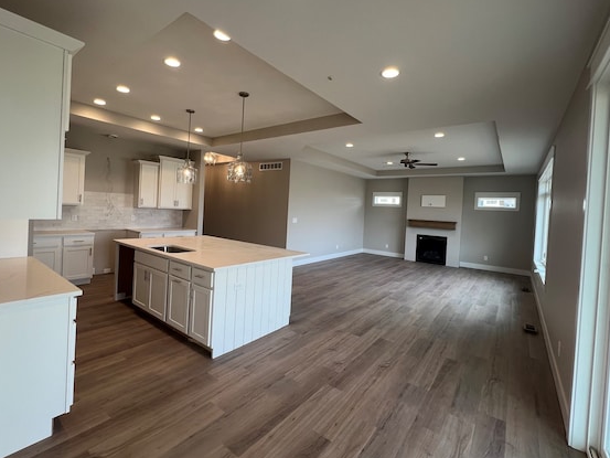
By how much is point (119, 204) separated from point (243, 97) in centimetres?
359

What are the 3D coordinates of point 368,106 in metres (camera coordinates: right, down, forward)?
(0.69, -1.34, 3.15)

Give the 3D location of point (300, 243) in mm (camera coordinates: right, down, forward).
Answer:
(-121, 334, 7238)

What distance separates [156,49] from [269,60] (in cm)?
108

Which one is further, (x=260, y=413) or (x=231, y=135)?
(x=231, y=135)

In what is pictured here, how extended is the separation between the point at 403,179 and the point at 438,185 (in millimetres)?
1218

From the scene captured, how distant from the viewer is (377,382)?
2.58 m

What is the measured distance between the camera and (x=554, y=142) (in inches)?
153

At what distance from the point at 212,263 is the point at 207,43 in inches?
75.2

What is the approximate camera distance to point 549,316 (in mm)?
3449

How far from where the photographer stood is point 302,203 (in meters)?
7.17

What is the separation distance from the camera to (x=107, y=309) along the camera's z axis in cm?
370

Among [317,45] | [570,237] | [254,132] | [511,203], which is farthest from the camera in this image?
[511,203]

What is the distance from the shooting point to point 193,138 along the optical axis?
5.39m

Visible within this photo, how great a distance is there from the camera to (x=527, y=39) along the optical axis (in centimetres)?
188

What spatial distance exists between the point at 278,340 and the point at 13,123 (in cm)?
277

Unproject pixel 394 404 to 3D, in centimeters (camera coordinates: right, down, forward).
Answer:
(67, 131, 231)

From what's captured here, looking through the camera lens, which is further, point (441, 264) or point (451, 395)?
point (441, 264)

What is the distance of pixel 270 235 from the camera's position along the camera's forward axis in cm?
704

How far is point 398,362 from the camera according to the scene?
2944 millimetres

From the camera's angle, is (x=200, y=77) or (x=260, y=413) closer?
(x=260, y=413)

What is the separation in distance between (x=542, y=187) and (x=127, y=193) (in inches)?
324

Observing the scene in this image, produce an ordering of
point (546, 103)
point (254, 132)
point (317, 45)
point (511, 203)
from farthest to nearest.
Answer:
1. point (511, 203)
2. point (254, 132)
3. point (546, 103)
4. point (317, 45)
